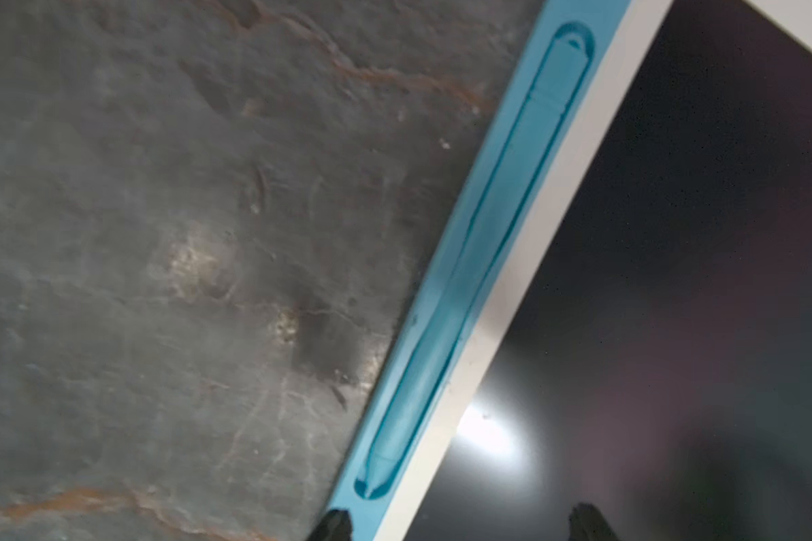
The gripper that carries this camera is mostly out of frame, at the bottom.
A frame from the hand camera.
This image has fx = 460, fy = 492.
**Operator check: the tablet seen at <789, 306> left or right of TCP?**
Right for the tablet seen at <789, 306>.

**I want to know how far the tablet seen at <789, 306> is from the camera. [centimetres]**
Its depth is about 13.3cm.

**In the camera on the hand, the tablet seen at <789, 306> is how much up or down from the gripper center line? [centimetres]**
Target offset 2.2cm up.

